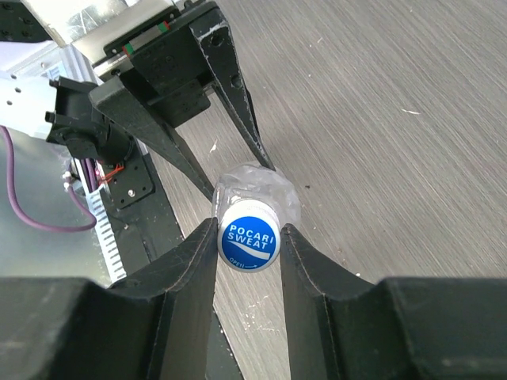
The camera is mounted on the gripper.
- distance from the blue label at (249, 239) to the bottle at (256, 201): 19 millimeters
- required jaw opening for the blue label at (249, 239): 23 millimeters
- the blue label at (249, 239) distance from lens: 137 millimeters
